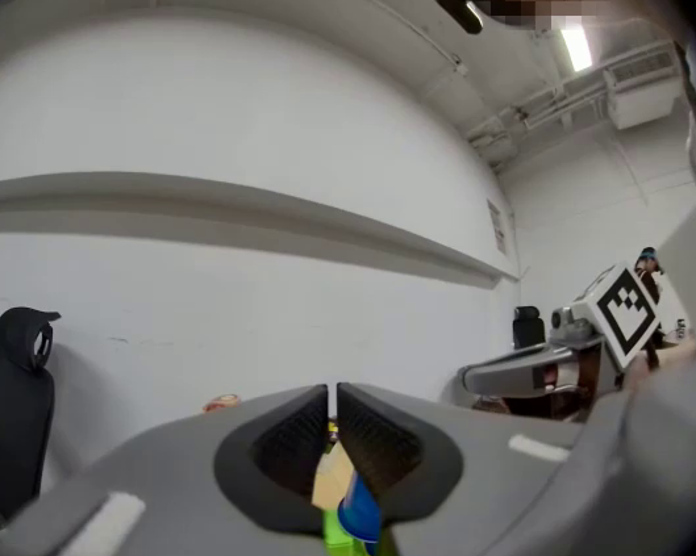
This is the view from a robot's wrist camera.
Is pixel (284, 210) nearer the camera than pixel (388, 218), or is it the reverse?
=> pixel (284, 210)
Of pixel (396, 330) and pixel (280, 238), is the latter farther from the camera?
=> nope
Distance from camera: which is greater, pixel (376, 187) or pixel (416, 384)?
=> pixel (416, 384)
How far is pixel (388, 218) to pixel (478, 400)? No need to be exact.
=> 166 centimetres
